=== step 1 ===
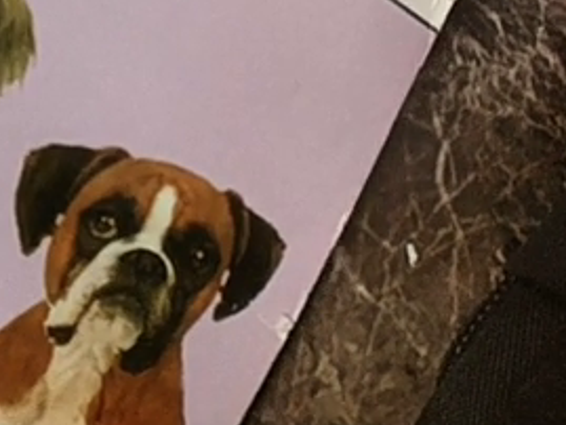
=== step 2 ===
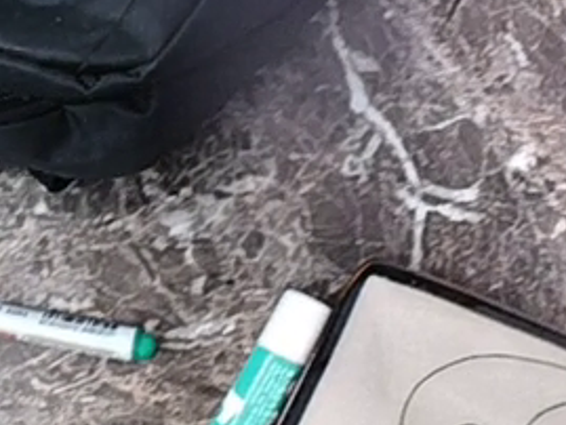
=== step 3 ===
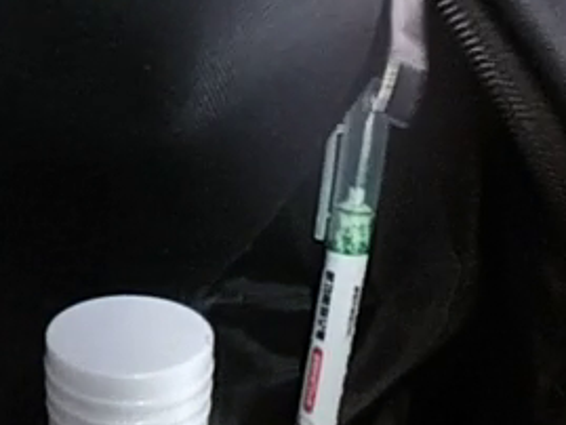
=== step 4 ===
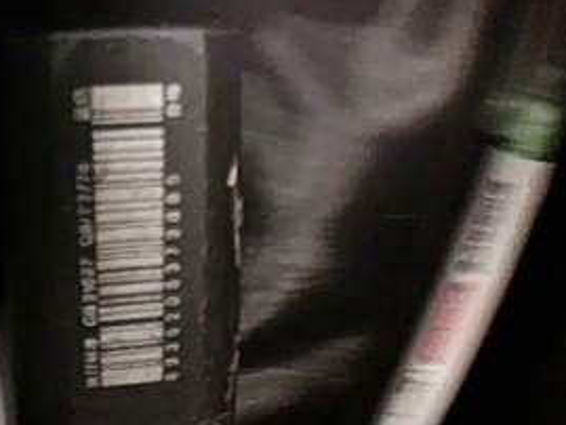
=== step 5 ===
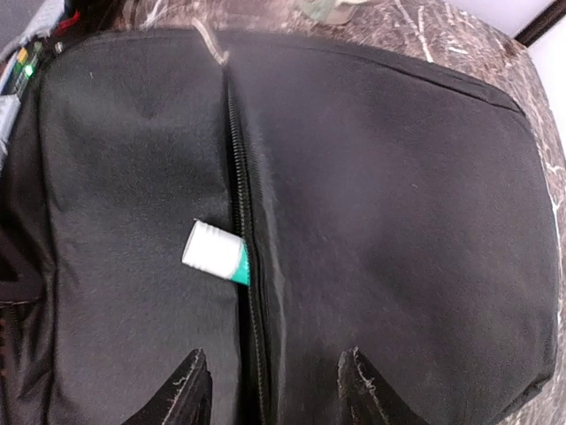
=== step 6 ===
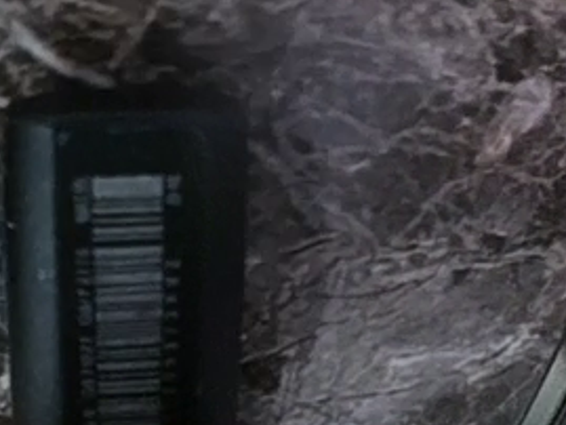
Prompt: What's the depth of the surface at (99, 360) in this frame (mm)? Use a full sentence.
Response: The range from the camera to the surface at (99, 360) is 73 mm.

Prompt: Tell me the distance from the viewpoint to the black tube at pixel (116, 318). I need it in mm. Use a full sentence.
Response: Measured from the camera, the black tube at pixel (116, 318) is 72 mm away.

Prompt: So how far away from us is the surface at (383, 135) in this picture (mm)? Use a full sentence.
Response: The surface at (383, 135) is at a depth of 83 mm.

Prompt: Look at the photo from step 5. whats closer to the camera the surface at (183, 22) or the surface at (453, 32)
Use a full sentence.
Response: Of the surface at (183, 22) and the surface at (453, 32), the lower depth value goes to the surface at (183, 22).

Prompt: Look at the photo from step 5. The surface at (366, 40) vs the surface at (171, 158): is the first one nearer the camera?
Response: No

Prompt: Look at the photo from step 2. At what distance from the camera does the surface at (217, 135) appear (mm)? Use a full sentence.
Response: Looking through the camera, the surface at (217, 135) is about 270 mm away.

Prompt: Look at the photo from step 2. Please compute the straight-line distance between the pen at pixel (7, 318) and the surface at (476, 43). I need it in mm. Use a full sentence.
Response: Between the pen at pixel (7, 318) and the surface at (476, 43), the distance is 213 mm.

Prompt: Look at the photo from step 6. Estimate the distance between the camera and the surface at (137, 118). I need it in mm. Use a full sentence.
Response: The distance from the camera to the surface at (137, 118) is 67 mm.

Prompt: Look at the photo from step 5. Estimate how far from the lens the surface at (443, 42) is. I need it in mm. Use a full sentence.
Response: The surface at (443, 42) sits 343 mm from the camera.

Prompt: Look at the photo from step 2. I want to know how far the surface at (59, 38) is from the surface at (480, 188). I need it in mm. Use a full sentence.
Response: The actual distance between the surface at (59, 38) and the surface at (480, 188) is close to 170 mm.

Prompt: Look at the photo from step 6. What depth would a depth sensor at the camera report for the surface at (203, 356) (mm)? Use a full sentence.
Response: The estimated depth of the surface at (203, 356) from the camera is 76 mm.

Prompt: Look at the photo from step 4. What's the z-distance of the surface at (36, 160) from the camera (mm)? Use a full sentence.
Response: Seen from the camera, the surface at (36, 160) lies at a depth of 70 mm.

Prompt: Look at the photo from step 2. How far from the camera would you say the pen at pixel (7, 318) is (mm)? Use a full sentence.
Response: The camera is separated from the pen at pixel (7, 318) by 238 mm.

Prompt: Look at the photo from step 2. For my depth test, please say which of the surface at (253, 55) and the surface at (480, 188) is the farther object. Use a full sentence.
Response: Between the surface at (253, 55) and the surface at (480, 188), the greater distance from the camera belongs to the surface at (480, 188).

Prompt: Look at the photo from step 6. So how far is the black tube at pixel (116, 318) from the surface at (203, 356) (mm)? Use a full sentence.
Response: The estimated distance from the surface at (203, 356) to the black tube at pixel (116, 318) is 10 mm.

